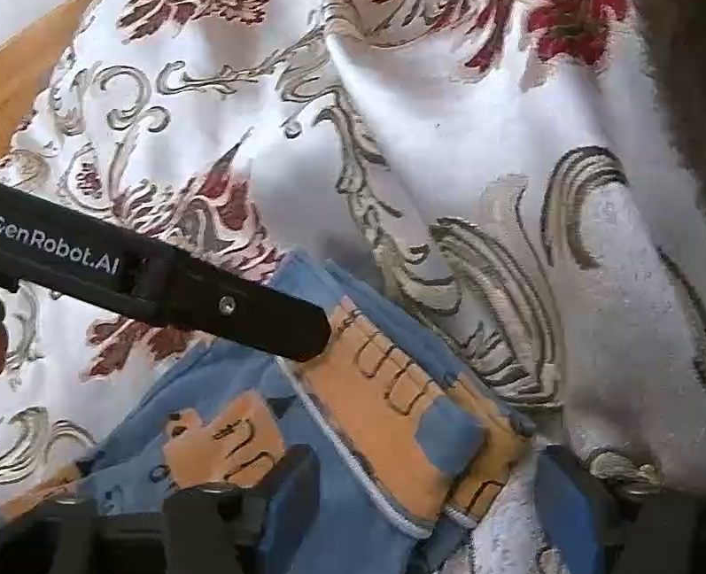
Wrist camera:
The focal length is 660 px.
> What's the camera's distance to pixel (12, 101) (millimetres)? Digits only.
669
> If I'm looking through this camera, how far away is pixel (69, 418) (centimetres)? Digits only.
30.0
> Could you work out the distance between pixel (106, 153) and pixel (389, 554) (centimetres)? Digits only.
38.1
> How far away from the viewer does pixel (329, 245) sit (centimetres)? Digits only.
25.2
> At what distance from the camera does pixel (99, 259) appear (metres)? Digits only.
0.167
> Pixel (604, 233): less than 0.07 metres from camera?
No
